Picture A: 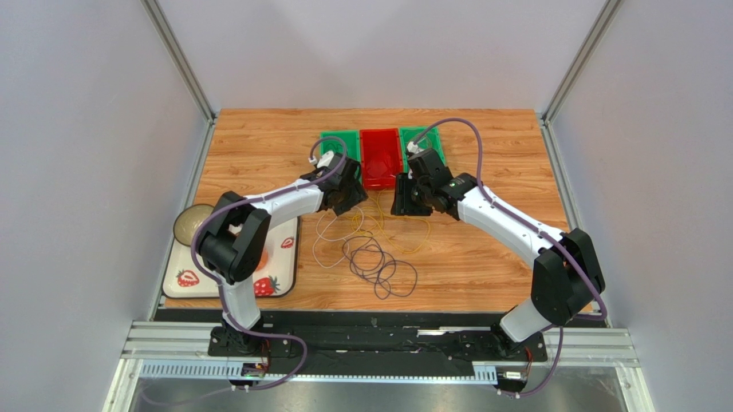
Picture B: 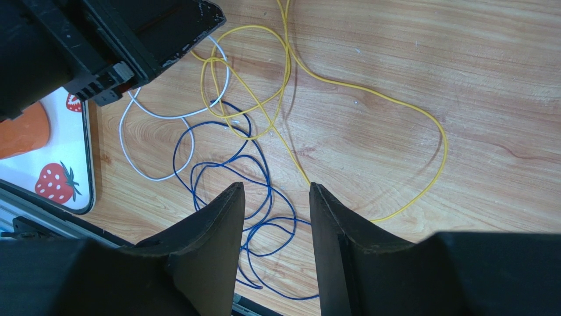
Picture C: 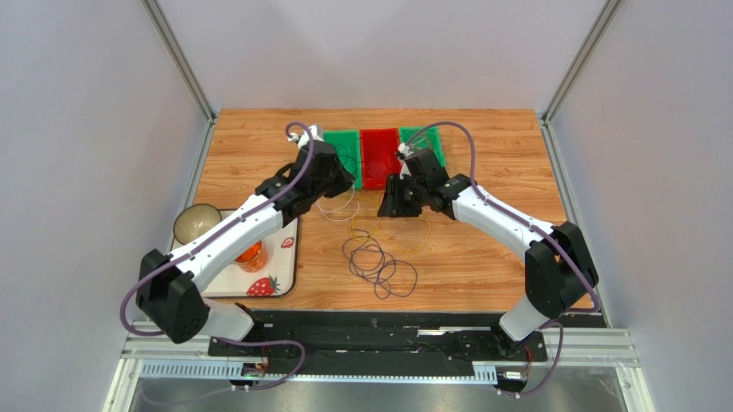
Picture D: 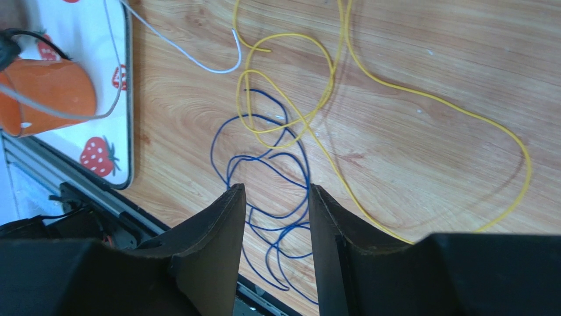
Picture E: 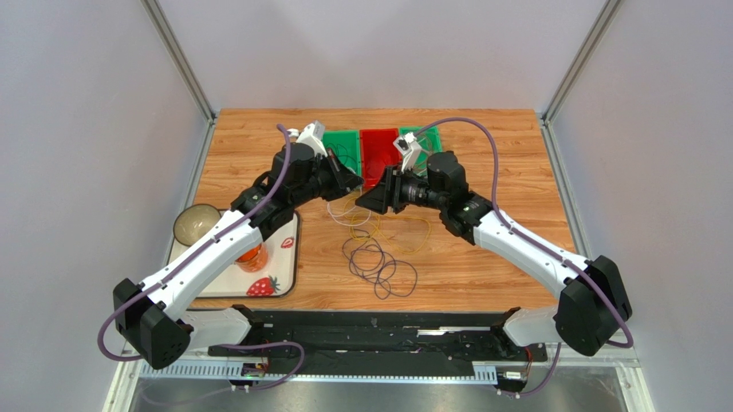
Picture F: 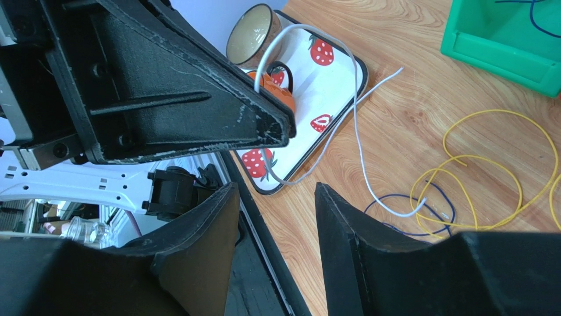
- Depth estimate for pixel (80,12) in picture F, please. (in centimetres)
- 10.7cm
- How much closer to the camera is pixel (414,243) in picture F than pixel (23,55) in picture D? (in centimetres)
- 37.0cm
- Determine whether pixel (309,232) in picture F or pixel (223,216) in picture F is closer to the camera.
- Pixel (223,216) in picture F
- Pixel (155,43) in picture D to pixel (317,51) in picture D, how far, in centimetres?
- 18.6cm
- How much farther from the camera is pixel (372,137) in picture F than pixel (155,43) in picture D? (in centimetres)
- 8.1cm
